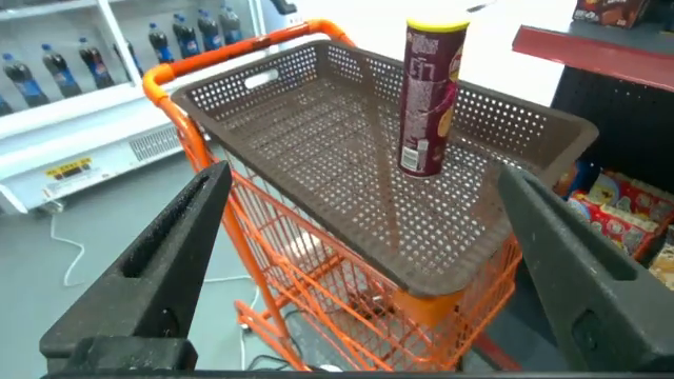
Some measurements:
Of the spot at pixel (x=311, y=83) and the spot at pixel (x=403, y=183), the more remote from the camera is the spot at pixel (x=311, y=83).
Between the spot at pixel (x=450, y=168) and the spot at pixel (x=332, y=80), the one more in the foreground is the spot at pixel (x=450, y=168).
The spot at pixel (x=433, y=186) appears at a camera distance of 47 cm.
